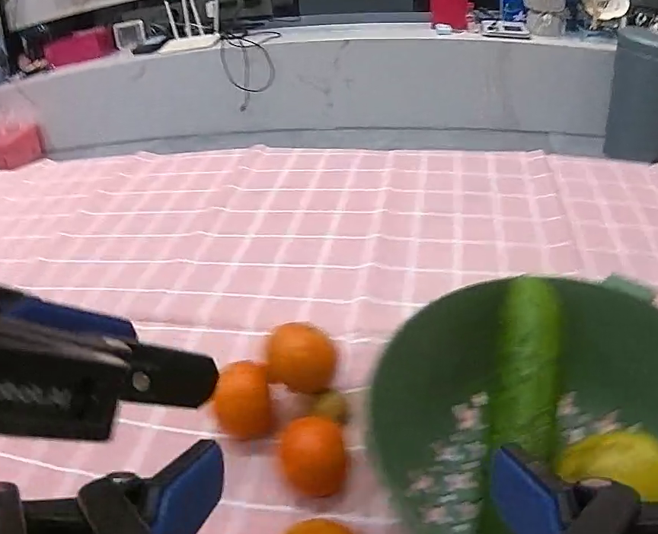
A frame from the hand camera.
The range from the camera to the spot at [184, 300] is 0.47 metres.
Of the spot at [369, 55] and the spot at [140, 190], the camera is closer to the spot at [140, 190].
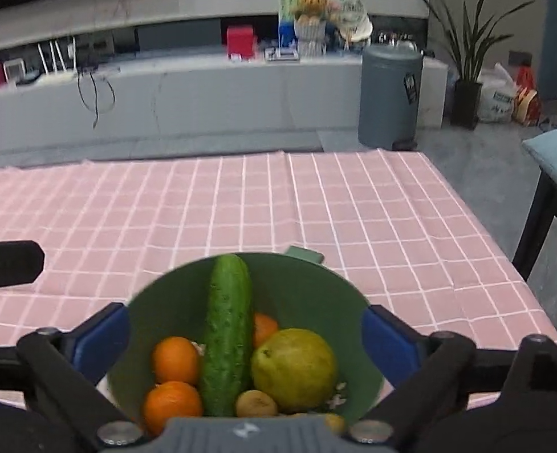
The range from the camera to the spot at [452, 272] is 0.46 metres.
Of the spot at [546, 188] and the spot at [275, 11], the camera is closer to the spot at [546, 188].
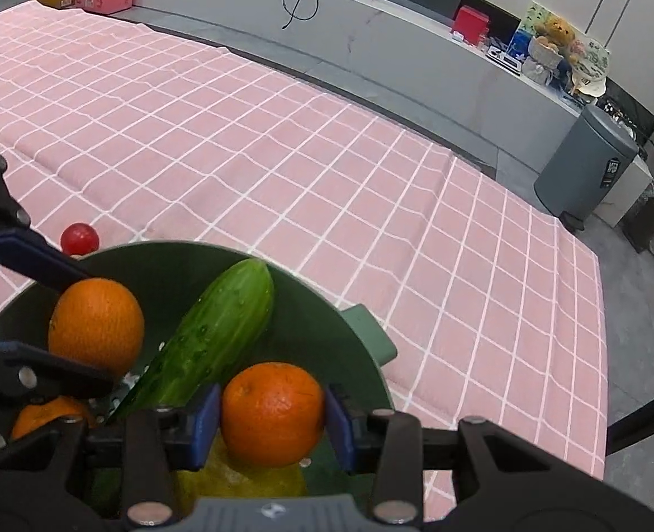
The range from the camera to the spot at [551, 170] is 1.37 metres.
Of the spot at [256, 141] and the spot at [463, 44], the camera is closer to the spot at [256, 141].
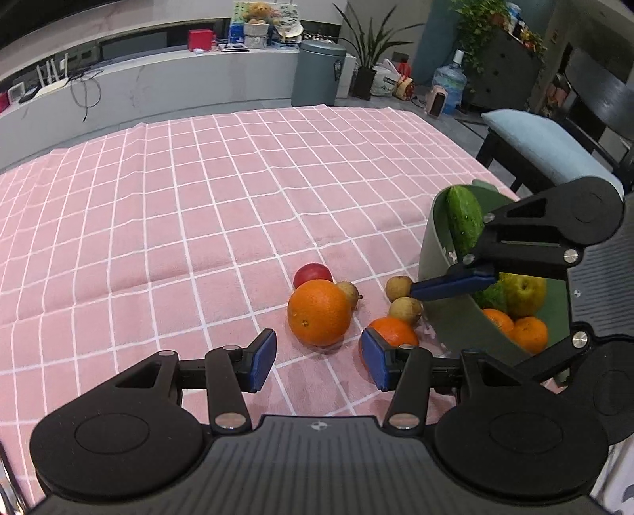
The range from the camera to the spot at [232, 229] is 0.28 metres.
Of the spot at [531, 345] and the spot at [139, 203], the camera is closer to the spot at [531, 345].
